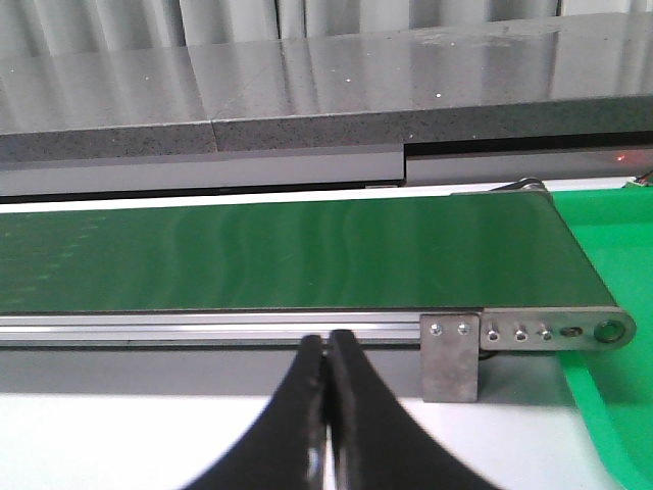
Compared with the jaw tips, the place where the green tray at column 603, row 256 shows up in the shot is higher.
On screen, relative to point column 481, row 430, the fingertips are higher.
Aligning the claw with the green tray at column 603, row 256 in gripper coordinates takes 23.5 cm to the right and 9.6 cm down.
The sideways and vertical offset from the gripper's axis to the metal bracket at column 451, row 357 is 7.3 cm to the right and 10.1 cm down.
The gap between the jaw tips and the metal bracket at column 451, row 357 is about 19.6 cm.
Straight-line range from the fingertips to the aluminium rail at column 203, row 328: 21.1 cm.
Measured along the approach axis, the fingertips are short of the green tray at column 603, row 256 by 29.1 cm.
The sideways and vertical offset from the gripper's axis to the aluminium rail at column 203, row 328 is 7.7 cm to the left and 9.3 cm down.
